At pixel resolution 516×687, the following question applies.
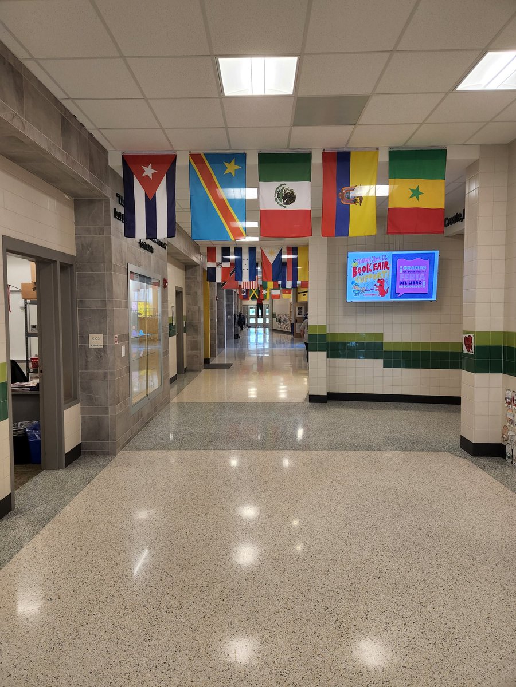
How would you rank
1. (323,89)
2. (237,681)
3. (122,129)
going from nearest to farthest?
(237,681) < (323,89) < (122,129)

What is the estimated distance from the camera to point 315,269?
7473mm

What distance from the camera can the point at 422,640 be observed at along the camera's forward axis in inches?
82.7

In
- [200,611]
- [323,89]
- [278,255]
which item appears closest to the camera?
[200,611]

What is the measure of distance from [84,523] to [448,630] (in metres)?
2.67

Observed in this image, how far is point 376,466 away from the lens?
448 cm

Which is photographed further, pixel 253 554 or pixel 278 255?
pixel 278 255

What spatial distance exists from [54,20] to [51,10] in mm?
83

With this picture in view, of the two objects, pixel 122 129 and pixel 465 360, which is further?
pixel 465 360

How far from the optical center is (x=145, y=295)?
6176 mm

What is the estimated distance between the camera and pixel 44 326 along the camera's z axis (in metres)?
4.45

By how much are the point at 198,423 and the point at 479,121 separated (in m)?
5.15

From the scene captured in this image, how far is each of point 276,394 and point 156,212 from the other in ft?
16.1

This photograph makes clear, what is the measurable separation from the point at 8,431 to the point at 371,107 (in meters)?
4.33

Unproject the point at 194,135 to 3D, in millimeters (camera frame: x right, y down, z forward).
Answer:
(-667, -2168, 4242)

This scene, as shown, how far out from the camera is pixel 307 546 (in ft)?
9.68

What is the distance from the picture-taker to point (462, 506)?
3.54 m

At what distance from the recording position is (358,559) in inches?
111

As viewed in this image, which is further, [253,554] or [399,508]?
[399,508]

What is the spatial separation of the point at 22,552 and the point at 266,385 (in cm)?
681

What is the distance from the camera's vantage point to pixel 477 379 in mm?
4793

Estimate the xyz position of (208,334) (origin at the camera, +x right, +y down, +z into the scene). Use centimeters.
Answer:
(-173, -33, 1420)

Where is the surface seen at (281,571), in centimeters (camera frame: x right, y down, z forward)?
(15, 150, 267)
